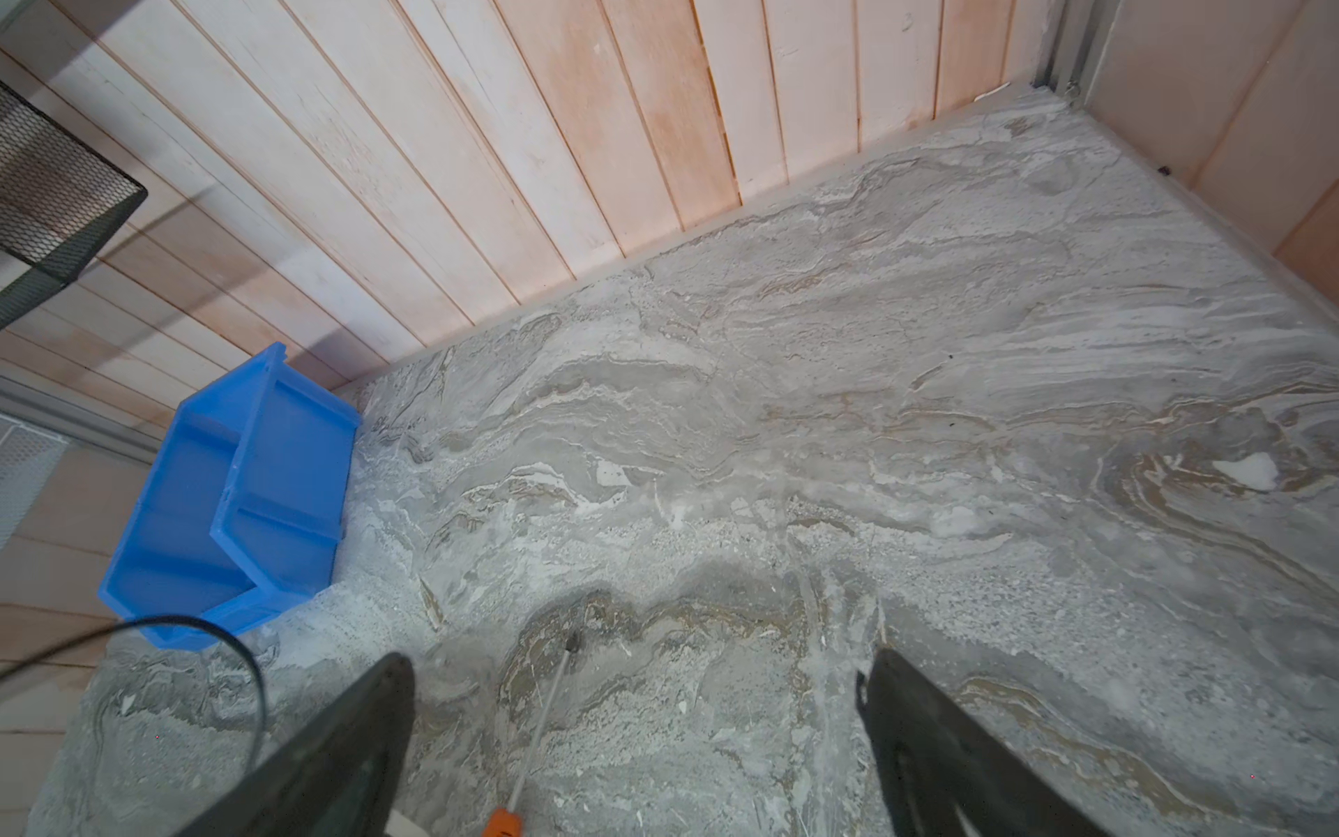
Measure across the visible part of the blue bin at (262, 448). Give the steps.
Real span ≈ 21.1 cm
Opposite edges: (156, 460), (339, 539)
Span in the image = √((339 − 156)² + (539 − 460)²) = 199 px
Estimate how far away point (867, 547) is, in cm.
28.3
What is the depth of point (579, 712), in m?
0.305
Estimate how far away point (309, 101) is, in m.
0.393
